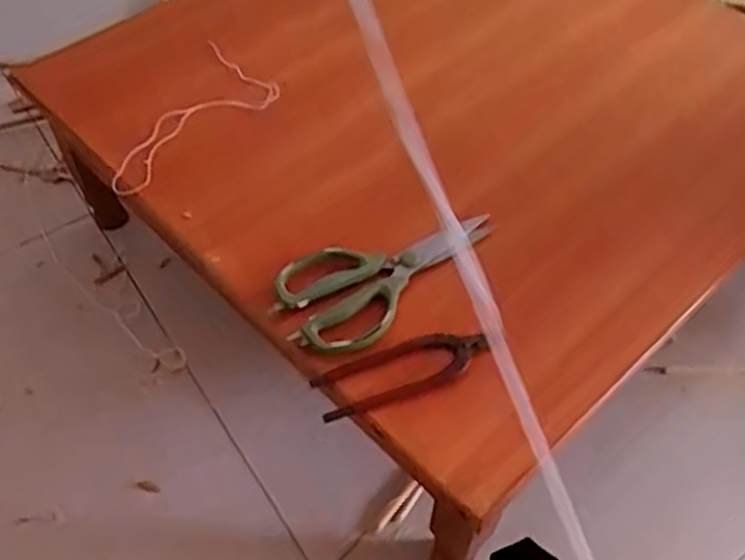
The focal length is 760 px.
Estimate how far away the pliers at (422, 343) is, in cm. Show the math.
Edge pixels: (324, 413), (471, 359)
True size across the line of sight ~ 12.6 cm
Size in the image = sqrt((471 - 324)**2 + (413 - 359)**2) = 157 px
Distance from the camera = focal length * true size / size in the image = 760 * 12.6 / 157 = 61.0 cm
